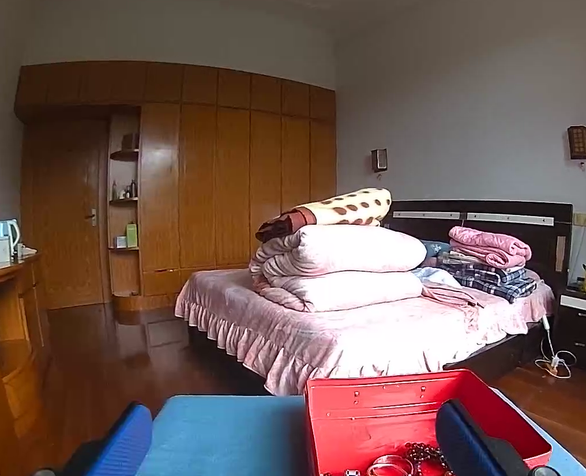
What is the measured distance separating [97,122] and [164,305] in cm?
216.7

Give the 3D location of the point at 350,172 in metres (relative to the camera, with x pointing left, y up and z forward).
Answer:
(-0.668, 0.776, 4.071)

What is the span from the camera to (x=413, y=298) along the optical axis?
1518mm

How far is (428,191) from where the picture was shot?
10.284 feet

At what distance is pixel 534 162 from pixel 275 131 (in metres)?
2.682

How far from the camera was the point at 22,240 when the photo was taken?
9.846 ft

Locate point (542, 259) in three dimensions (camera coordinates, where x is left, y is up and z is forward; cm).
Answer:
(-181.7, -6.9, 212.8)

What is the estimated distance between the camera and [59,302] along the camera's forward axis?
3192mm

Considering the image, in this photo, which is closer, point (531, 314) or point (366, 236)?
point (366, 236)

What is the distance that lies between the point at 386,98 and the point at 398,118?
0.314 m

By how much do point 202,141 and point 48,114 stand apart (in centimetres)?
172.0

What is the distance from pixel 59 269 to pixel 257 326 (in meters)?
2.960

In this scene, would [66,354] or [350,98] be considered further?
[350,98]

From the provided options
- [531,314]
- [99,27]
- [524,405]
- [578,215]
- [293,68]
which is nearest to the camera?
[524,405]

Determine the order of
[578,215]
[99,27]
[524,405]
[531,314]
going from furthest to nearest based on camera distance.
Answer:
[99,27] → [578,215] → [531,314] → [524,405]

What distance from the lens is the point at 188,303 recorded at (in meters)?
2.281

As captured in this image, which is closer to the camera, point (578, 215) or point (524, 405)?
point (524, 405)

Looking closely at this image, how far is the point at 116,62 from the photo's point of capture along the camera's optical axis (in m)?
2.983

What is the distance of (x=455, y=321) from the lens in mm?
1310

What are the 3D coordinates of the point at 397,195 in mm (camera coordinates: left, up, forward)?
(-1046, 450, 3467)

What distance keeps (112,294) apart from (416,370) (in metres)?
3.155

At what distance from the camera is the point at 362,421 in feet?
1.465

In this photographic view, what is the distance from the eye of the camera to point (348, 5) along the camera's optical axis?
3.443 metres
